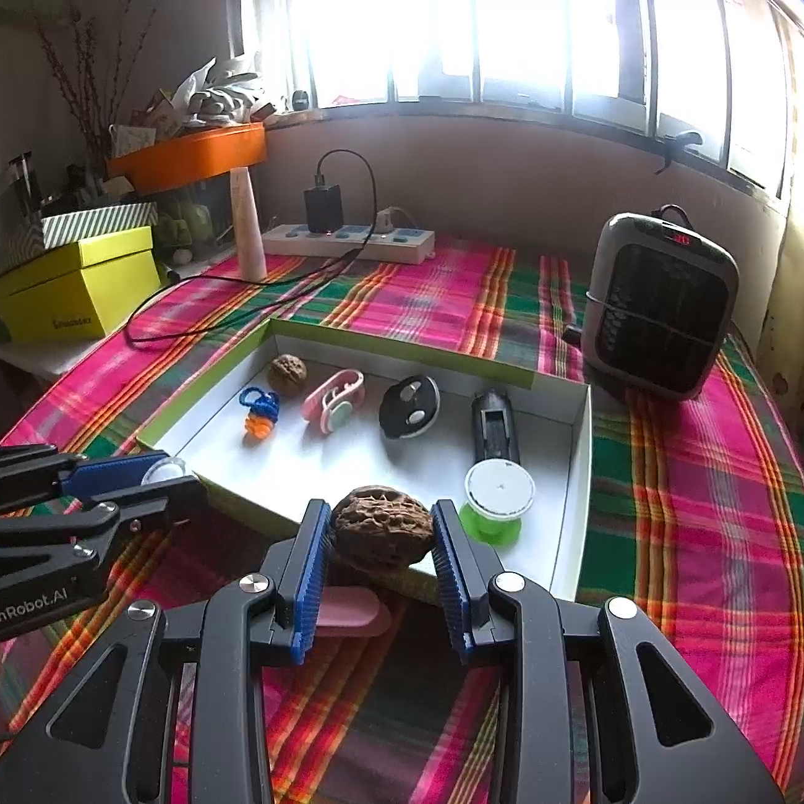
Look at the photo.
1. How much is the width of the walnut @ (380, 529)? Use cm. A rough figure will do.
~3 cm
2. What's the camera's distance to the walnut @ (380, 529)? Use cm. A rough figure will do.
~10 cm
